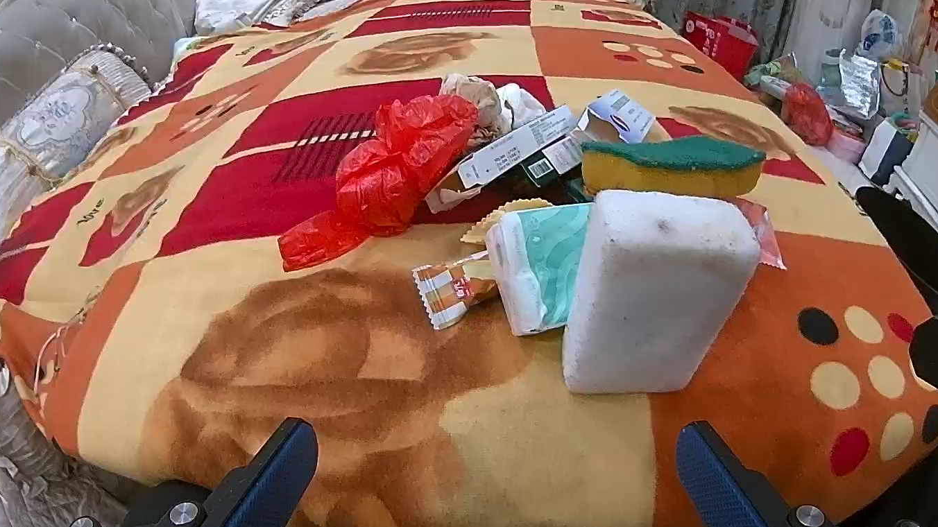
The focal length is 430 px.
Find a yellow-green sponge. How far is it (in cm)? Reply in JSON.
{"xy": [669, 164], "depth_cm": 19.3}
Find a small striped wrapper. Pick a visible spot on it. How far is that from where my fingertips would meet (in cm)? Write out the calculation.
Where the fingertips would meet: at (495, 420), depth: about 13.1 cm
Small striped wrapper: at (451, 292), depth: about 20.3 cm
Forward = object depth - fingertip depth = 20.3 - 13.1 = 7.2 cm
Right of the fingertips: about -2.1 cm
Down from the fingertips: about -4.2 cm
Total distance = sqrt(forward^2 + right^2 + down^2) = sqrt(7.2^2 + (-2.1)^2 + (-4.2)^2) = 8.6 cm
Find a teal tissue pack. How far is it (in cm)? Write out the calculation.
Pixel: (538, 265)
Edge pixels: (537, 208), (548, 329)
Size in pixels = sqrt((548 - 537)^2 + (329 - 208)^2) = 121 px
Physical size: about 5.4 cm
Depth = focal length * physical size / size in pixels = 430 * 5.4 / 121 = 19.2 cm
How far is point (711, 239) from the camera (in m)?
0.12
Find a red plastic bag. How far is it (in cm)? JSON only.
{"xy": [392, 168], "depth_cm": 20.7}
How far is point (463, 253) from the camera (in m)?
0.24
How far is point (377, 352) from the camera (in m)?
0.20
